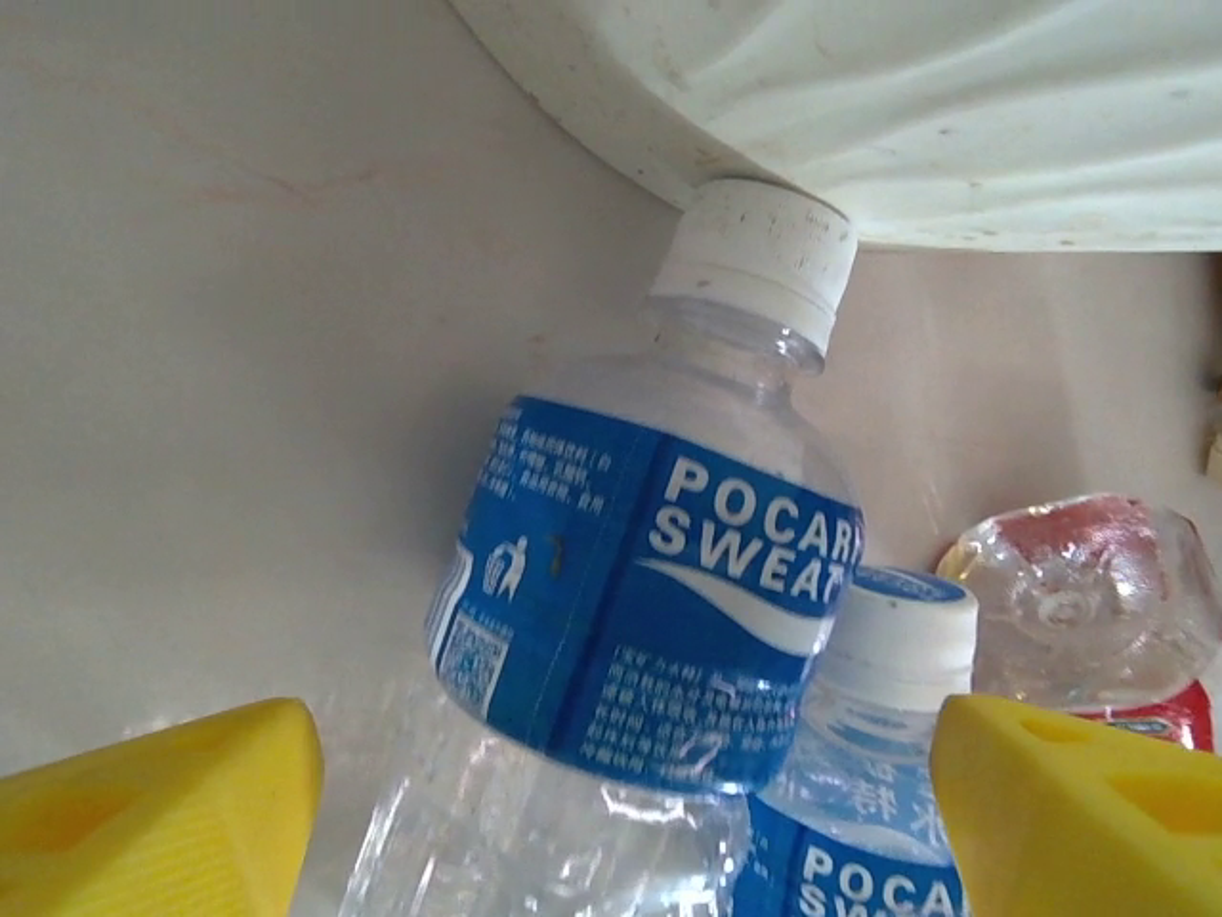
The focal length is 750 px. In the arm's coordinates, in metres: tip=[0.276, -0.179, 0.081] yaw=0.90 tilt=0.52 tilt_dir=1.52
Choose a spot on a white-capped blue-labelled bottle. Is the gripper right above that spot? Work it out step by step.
White-capped blue-labelled bottle: pixel (650, 574)
Spot straight below the gripper: (610, 722)
Offset right in the picture: about 0.006 m
Offset up in the picture: about 0.019 m
Picture right, in the arm's axes = (cos(yaw), sin(yaw)) = (cos(0.90), sin(0.90)) = (0.622, 0.783)
Picture up, in the arm's axes = (-sin(yaw), cos(yaw)) = (-0.783, 0.622)
Move = offset right * picture right + offset up * picture up = 0.006 * (0.622, 0.783) + 0.019 * (-0.783, 0.622) = (-0.011, 0.017) m
New position = tip + move = (0.276, -0.179) + (-0.011, 0.017) = (0.265, -0.162) m
Distance to move = sqrt((-0.011)^2 + 0.017^2) = 0.02025 m
Lined up (within 0.02 m)? 0.02025 >= 0.02, so no
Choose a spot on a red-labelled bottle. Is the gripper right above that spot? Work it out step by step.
Red-labelled bottle: pixel (1089, 593)
Spot straight below the gripper: (610, 722)
Offset right in the picture: about 0.126 m
Offset up in the picture: about -0.009 m, after correcting for the viewing angle (in raw pixels, the point is above the landing spot)
Picture right, in the arm's axes = (cos(yaw), sin(yaw)) = (cos(0.90), sin(0.90)) = (0.622, 0.783)
Picture up, in the arm's axes = (-sin(yaw), cos(yaw)) = (-0.783, 0.622)
Move = offset right * picture right + offset up * picture up = 0.126 * (0.622, 0.783) + (-0.009) * (-0.783, 0.622) = (0.085, 0.093) m
New position = tip + move = (0.276, -0.179) + (0.085, 0.093) = (0.361, -0.086) m
Distance to move = sqrt(0.085^2 + 0.093^2) = 0.126 m
Lined up (within 0.02 m)? 0.126 >= 0.02, so no
